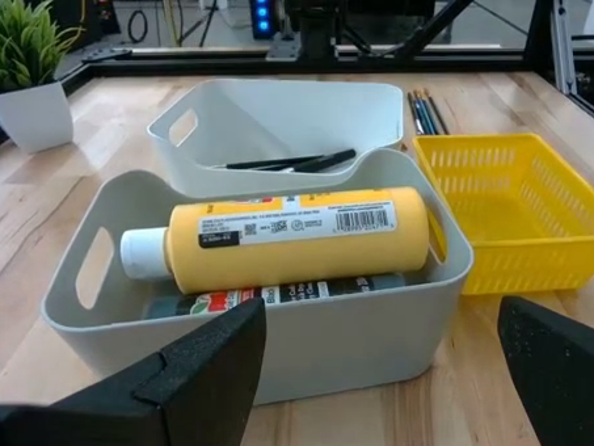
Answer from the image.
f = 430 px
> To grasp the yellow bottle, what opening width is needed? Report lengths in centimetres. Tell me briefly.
Something like 4.6 cm.
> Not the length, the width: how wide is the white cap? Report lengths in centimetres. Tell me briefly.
2.4 cm
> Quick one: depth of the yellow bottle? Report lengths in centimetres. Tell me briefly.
I'd say 22.3 cm.
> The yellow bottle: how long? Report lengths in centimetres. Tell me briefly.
It's about 16.6 cm long.
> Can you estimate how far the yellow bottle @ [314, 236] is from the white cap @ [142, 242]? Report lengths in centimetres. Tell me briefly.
approx 9.2 cm
